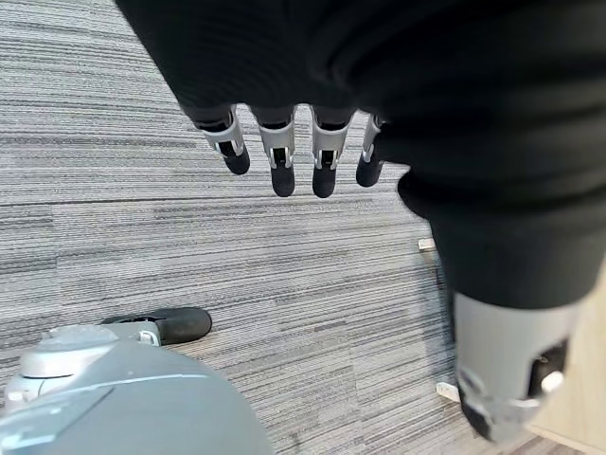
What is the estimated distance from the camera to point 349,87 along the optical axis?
0.064m

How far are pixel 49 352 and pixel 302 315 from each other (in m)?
0.427

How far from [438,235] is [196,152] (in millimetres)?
591

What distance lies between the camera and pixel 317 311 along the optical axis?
0.644m

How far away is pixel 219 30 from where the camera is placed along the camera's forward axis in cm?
6.2

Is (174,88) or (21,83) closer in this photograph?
(174,88)

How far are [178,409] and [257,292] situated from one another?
0.437 metres

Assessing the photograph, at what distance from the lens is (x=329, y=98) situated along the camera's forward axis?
77 mm

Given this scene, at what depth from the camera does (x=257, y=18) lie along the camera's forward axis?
0.058m

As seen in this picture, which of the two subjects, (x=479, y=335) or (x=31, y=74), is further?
(x=31, y=74)

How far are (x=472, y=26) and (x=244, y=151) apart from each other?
0.127 meters

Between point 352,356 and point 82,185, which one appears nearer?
point 82,185

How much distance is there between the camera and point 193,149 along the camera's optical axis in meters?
0.574

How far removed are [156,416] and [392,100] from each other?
0.568 feet

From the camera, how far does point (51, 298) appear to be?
484mm

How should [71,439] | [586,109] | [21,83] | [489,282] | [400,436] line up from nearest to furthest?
[586,109] < [489,282] < [71,439] < [21,83] < [400,436]

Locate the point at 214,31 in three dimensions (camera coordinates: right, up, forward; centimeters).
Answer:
(-2.0, 4.5, 6.2)

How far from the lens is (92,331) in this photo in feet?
1.182

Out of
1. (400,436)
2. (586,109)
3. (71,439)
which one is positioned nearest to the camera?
(586,109)

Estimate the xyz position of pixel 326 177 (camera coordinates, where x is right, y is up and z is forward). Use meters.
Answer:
(0.011, 0.045, 0.194)

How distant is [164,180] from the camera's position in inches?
21.84

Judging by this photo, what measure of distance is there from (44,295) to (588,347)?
0.886 meters

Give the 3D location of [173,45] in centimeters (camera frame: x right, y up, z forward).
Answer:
(-3.1, 4.5, 6.7)
